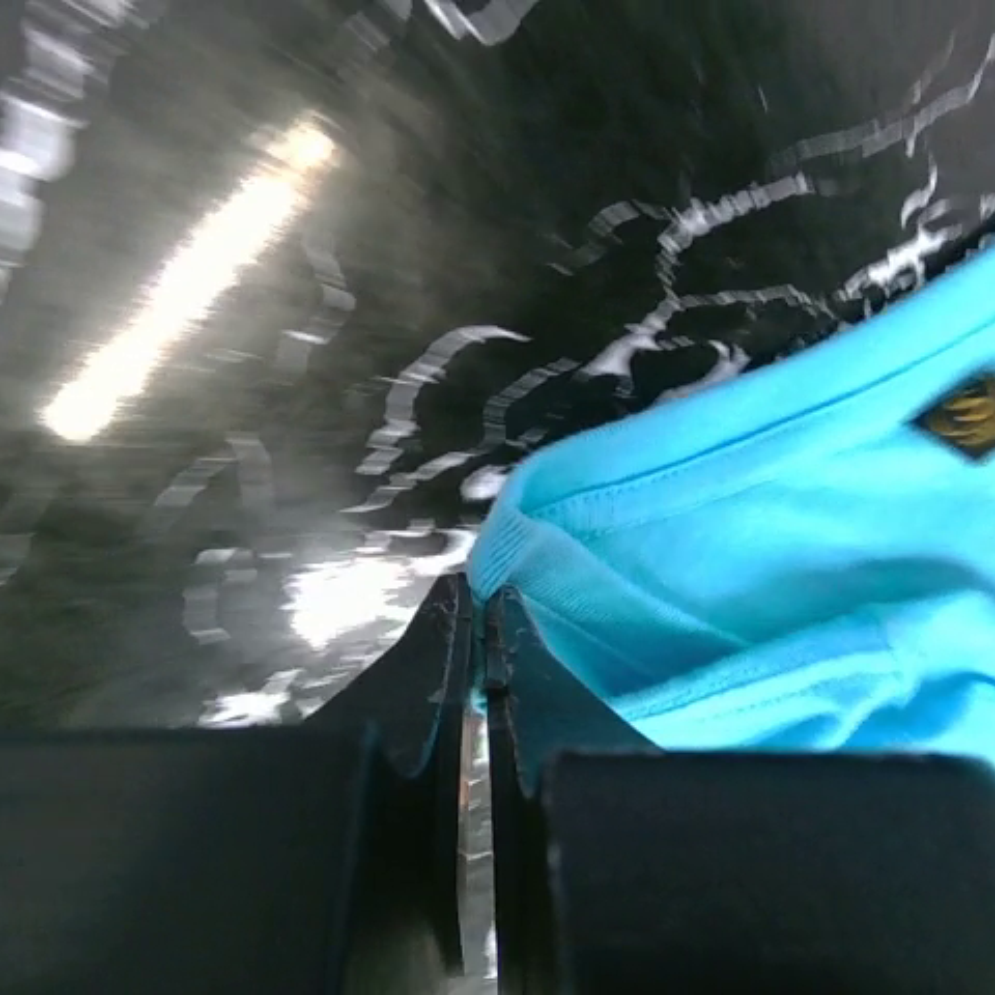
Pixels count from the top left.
1. how much do we shift the wrist sideways to center the fingers on the small label
(in inches)
Roughly 3.6 inches right for the small label.
2. If the gripper moves 0.4 inches in the direction it points, is it still short of the small label, or not? Answer yes or no.
Yes
